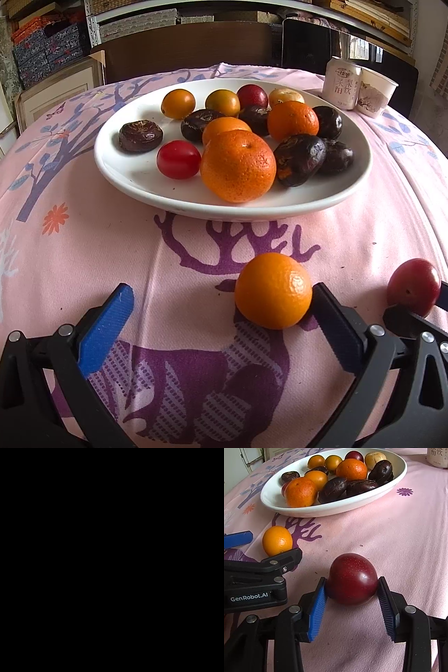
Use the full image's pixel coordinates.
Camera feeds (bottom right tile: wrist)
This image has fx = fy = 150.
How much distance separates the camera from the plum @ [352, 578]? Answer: 0.098 meters
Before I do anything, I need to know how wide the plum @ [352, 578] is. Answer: 0.036 meters
